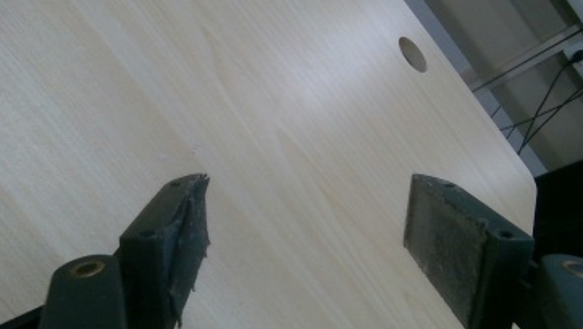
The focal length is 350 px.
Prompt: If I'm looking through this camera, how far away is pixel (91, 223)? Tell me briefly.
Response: 15.0 centimeters or so.

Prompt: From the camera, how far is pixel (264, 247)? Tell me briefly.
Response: Looks like 20.0 centimeters.

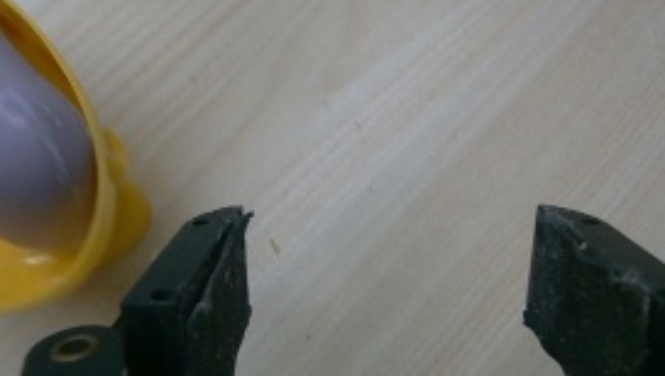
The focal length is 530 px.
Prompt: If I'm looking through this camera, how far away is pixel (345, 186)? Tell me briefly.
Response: 18.8 centimeters or so.

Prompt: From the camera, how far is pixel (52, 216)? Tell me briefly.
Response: Looks like 13.7 centimeters.

